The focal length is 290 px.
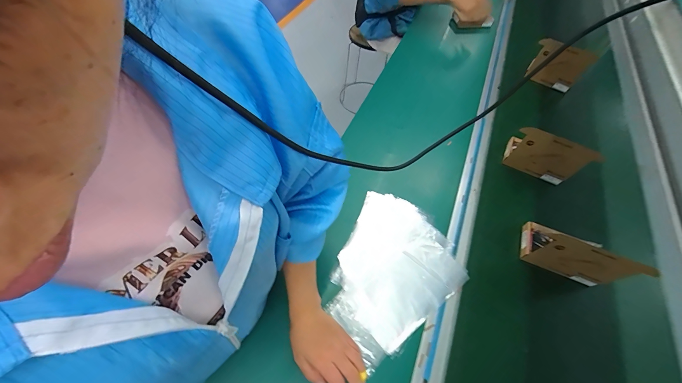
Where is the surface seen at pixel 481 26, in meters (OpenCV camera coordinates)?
(0.535, -0.630, 1.099)

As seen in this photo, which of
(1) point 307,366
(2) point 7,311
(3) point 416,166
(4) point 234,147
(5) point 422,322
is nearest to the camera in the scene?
(2) point 7,311

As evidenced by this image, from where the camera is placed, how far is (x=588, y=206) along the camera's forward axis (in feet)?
2.344

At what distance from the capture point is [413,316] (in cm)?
48.9

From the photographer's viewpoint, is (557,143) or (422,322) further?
(557,143)

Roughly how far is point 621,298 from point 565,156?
289 millimetres

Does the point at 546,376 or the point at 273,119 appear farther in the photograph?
the point at 546,376

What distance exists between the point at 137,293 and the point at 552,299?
76.6 cm

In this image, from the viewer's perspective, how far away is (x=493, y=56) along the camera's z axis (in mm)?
1064

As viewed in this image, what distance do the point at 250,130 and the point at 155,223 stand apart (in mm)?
86

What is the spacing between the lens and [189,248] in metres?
0.195

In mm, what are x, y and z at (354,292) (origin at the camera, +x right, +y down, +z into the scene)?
(23, 179, 506)

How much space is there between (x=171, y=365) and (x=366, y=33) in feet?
5.492

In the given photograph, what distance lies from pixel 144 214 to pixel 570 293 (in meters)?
0.770

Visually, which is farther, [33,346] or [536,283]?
[536,283]

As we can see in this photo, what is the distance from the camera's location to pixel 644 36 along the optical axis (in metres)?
0.303

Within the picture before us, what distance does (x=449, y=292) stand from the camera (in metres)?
0.516

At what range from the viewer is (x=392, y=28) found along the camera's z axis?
1.445 meters

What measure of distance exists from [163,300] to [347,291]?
1.158 ft

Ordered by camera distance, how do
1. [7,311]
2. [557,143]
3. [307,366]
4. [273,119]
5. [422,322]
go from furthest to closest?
[557,143]
[422,322]
[307,366]
[273,119]
[7,311]

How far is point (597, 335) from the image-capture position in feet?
1.911

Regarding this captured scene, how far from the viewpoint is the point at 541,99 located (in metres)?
0.979

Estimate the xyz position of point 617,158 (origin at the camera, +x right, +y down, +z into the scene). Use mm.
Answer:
(934, -111, 972)
